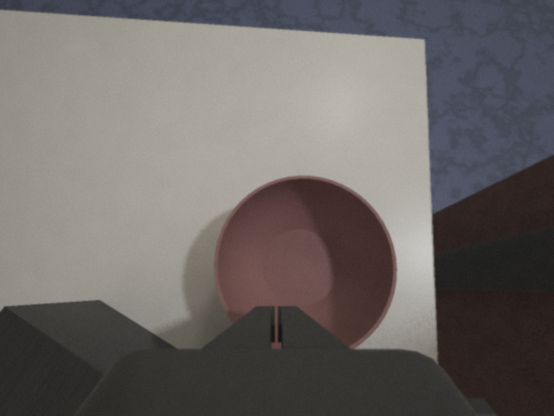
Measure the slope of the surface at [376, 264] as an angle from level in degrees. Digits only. 71
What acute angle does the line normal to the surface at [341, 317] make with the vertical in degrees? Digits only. 55
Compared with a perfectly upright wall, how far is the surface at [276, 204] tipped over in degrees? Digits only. 29
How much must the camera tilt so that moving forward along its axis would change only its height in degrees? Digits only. 16
